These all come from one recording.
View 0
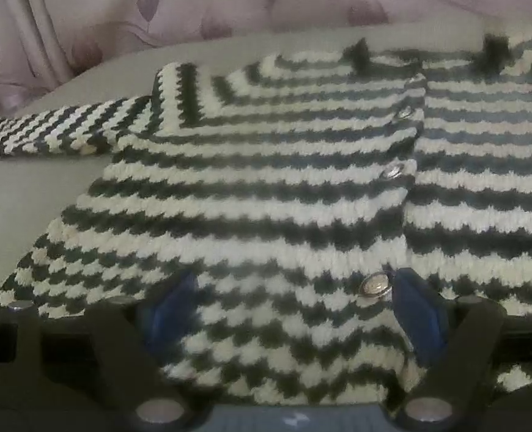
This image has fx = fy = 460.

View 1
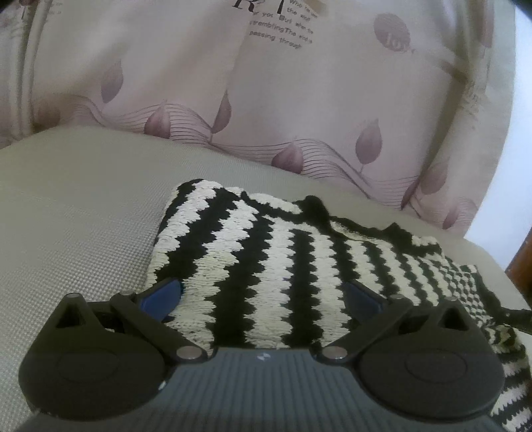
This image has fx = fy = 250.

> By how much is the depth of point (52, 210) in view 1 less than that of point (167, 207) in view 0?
0.128 metres.
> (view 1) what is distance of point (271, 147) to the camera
~0.416 metres.
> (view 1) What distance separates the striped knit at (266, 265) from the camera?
~0.174 metres.
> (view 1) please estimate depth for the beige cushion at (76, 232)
~0.158 metres.
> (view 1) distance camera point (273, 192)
~0.343 metres.
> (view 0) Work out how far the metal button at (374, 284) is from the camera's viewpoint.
~0.190 metres.
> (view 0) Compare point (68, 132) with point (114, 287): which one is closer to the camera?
Point (114, 287).
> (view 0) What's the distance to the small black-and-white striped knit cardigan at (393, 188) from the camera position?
~0.240 metres.
